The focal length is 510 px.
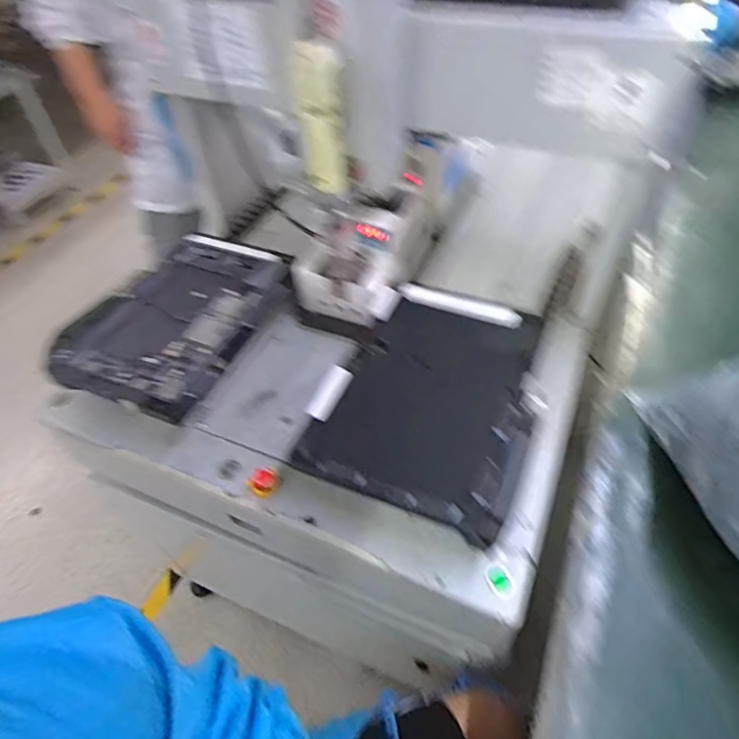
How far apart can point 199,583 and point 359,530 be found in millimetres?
727

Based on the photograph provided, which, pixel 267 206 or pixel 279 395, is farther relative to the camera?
pixel 267 206

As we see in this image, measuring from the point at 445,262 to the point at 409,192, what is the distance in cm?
15.6

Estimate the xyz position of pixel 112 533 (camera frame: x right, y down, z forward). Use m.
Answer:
(-0.637, 0.407, 1.267)

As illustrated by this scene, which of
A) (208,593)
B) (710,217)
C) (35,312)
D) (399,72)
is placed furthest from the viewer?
(35,312)

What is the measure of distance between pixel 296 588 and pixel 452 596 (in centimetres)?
67.0

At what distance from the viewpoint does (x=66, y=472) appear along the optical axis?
4.211ft

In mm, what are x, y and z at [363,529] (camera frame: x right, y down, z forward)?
(-6, 175, 561)

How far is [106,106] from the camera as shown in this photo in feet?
3.440

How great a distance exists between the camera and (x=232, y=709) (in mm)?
361

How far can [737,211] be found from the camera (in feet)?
3.170

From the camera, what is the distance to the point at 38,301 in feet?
5.248

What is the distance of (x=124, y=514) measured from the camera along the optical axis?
1.272 metres

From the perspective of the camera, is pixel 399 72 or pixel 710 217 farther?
pixel 710 217

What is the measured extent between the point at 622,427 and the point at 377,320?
0.301 meters

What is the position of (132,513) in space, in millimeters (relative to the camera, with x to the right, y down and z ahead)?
(-590, 358, 1275)

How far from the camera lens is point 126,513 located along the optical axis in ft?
4.174

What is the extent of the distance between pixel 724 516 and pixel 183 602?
41.41 inches

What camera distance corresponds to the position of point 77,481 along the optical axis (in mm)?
1281

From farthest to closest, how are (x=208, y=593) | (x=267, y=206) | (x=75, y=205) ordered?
1. (x=75, y=205)
2. (x=208, y=593)
3. (x=267, y=206)

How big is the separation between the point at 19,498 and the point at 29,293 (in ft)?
2.281

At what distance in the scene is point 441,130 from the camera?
23.34 inches

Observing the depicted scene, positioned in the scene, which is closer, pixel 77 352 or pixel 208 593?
pixel 77 352
